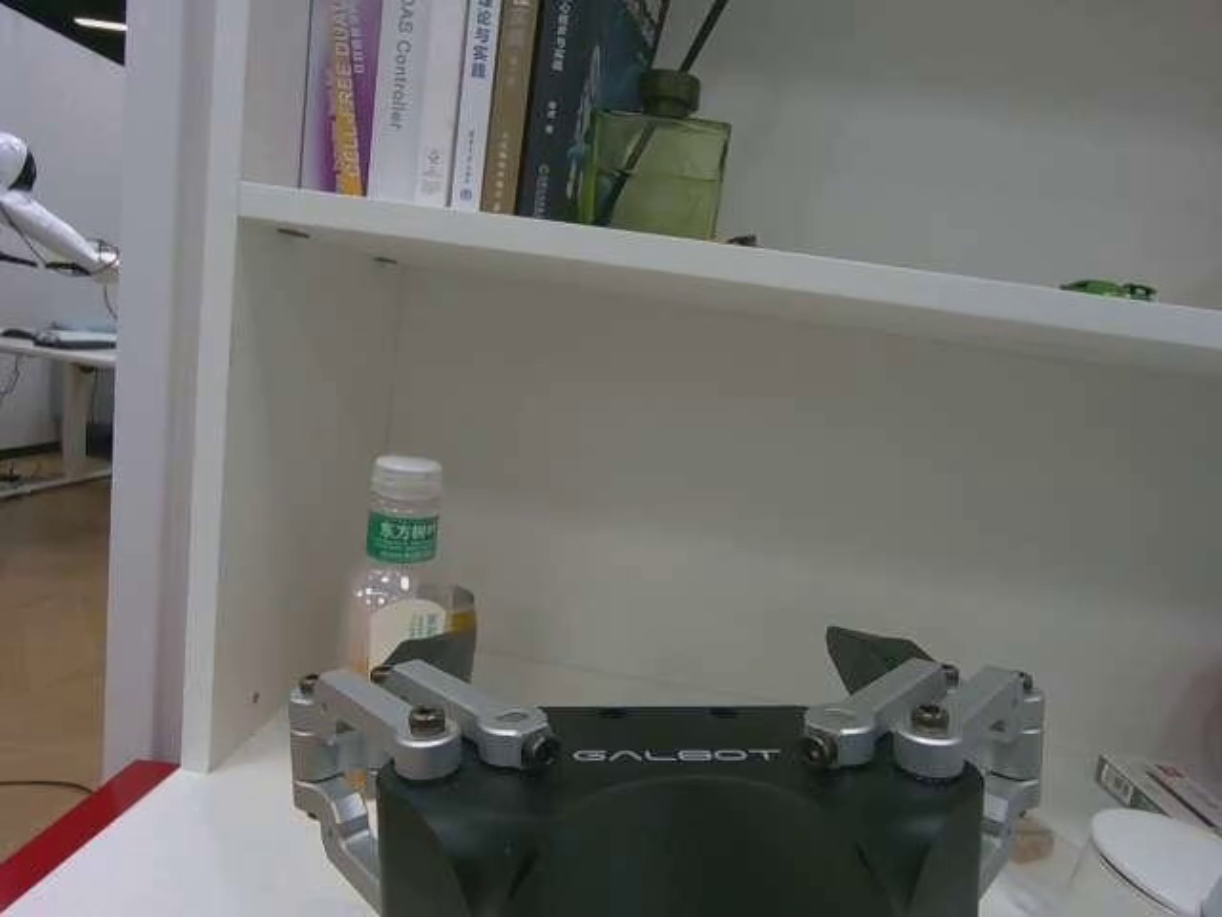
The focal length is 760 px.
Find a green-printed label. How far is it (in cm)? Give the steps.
Position in the image: (396, 539)
Edge pixels: (367, 536), (435, 541)
Apparent span = √((435 − 367)² + (541 − 536)²) = 68 px
Real span ≈ 3.9 cm
Distance = focal length × real span / apparent span = 760 × 3.9 / 68 = 43.6 cm
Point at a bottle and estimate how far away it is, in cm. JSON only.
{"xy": [655, 163], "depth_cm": 48.1}
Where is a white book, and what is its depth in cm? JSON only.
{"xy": [472, 161], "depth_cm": 43.1}
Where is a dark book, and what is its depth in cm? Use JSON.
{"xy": [596, 48], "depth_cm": 45.2}
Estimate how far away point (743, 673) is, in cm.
65.9
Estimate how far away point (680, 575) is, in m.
0.651
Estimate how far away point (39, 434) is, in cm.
379.6
